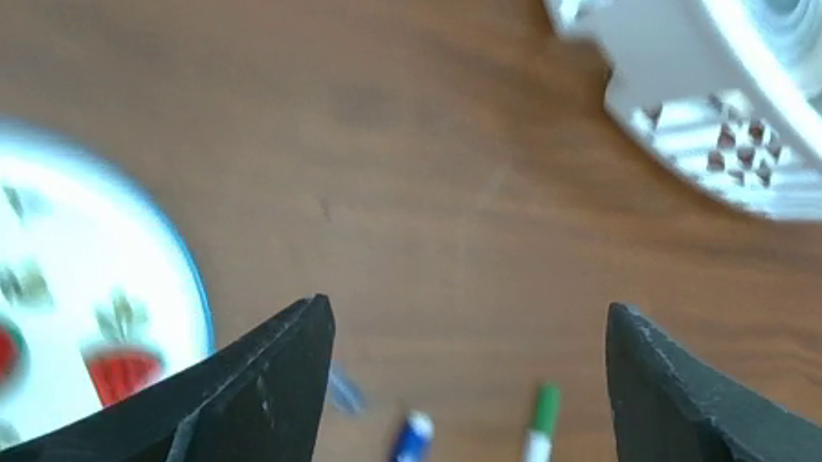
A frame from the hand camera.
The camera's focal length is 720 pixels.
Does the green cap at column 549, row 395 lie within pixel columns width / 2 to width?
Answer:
Yes
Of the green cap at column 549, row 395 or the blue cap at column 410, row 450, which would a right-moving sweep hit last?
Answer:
The green cap
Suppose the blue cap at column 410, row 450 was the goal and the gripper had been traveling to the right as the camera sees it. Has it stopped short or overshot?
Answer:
Overshot
